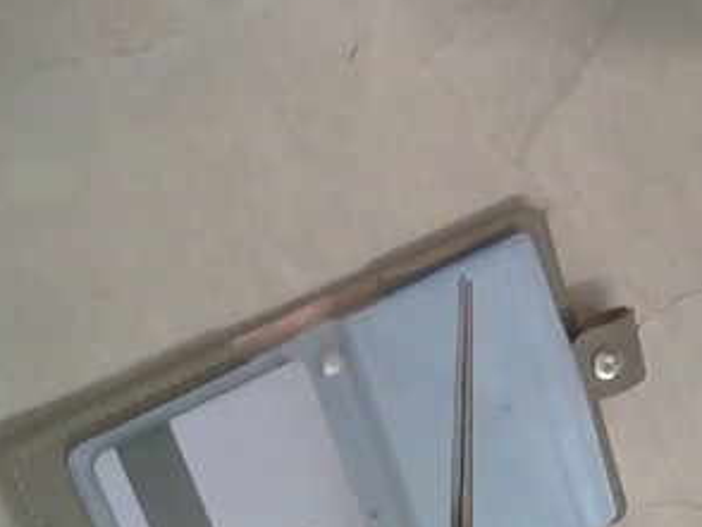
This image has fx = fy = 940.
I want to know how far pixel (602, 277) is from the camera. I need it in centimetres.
29.1

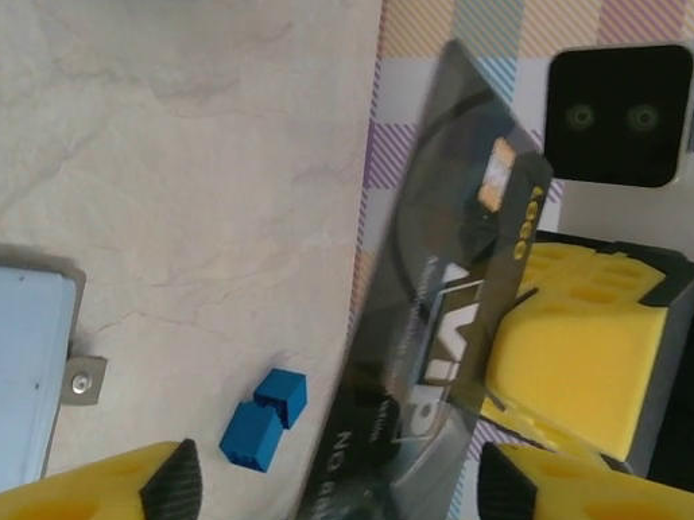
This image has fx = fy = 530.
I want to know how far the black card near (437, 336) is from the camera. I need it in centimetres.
9.6

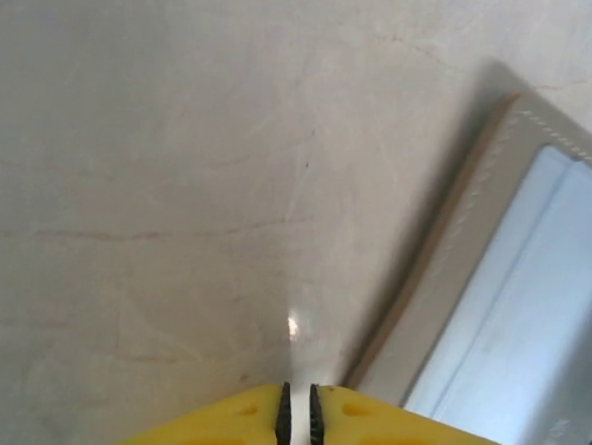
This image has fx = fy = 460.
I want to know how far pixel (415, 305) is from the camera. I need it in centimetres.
9.8

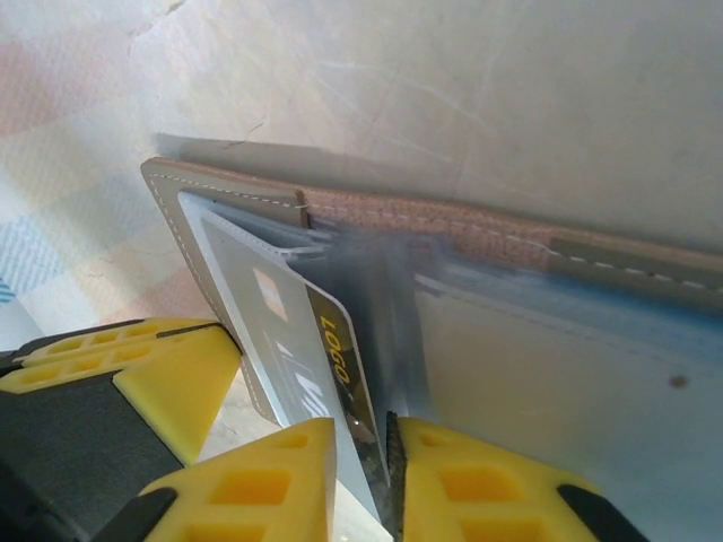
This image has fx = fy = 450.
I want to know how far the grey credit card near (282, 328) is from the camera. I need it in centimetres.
10.7

